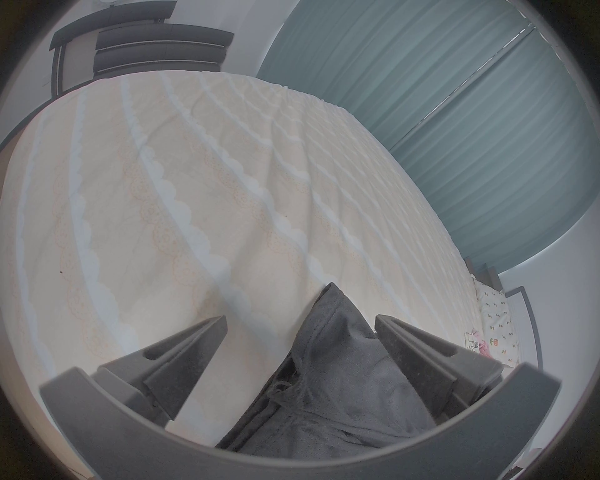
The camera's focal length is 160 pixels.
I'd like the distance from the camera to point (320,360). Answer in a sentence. That's 4.1 inches.
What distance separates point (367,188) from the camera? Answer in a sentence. Its depth is about 12.9 inches.
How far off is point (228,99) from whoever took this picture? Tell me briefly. Depth: 9.2 inches.
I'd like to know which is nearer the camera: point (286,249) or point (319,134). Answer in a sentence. Point (286,249) is closer.
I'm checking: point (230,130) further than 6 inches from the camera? yes
